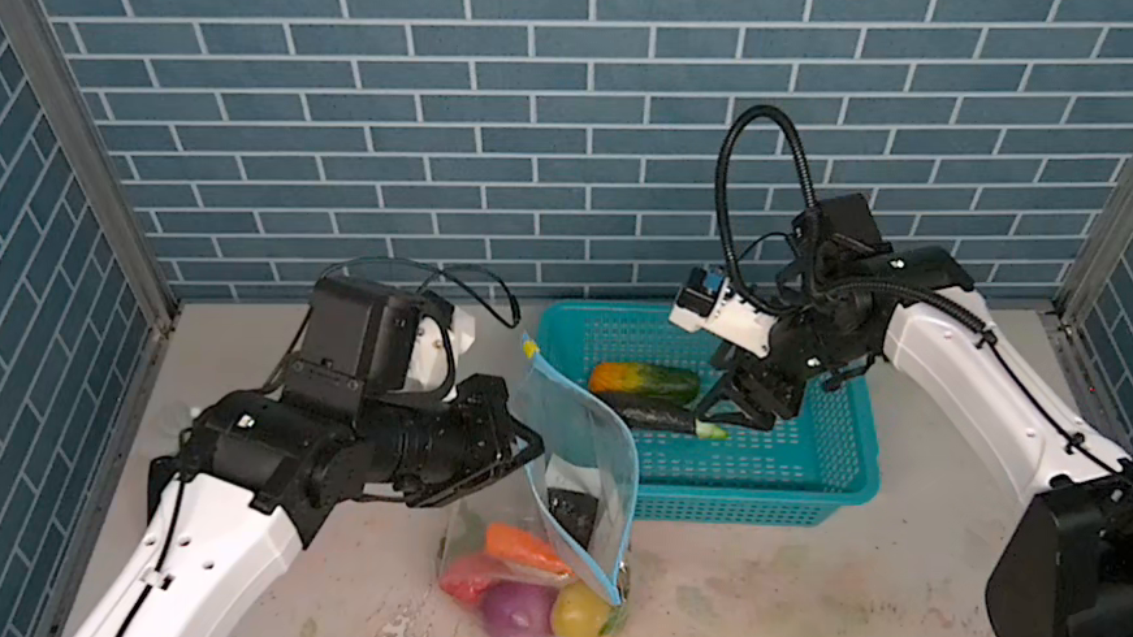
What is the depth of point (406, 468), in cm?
61.5
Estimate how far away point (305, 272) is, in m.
1.235
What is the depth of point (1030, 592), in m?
0.569
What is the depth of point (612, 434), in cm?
78.0
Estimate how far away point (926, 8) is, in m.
0.960
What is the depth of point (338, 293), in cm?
55.4
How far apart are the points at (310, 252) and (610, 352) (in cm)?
40.8
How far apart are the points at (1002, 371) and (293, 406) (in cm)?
44.7
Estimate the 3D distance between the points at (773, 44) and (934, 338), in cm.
46.3
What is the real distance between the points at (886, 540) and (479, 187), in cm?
61.3
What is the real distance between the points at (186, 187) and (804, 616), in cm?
84.9
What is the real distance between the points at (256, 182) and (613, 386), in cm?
48.0
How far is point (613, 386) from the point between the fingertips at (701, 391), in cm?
19.8
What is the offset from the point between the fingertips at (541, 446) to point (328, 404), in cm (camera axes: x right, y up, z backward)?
-11.7, 3.5, 18.0
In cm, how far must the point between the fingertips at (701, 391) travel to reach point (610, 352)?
22.0
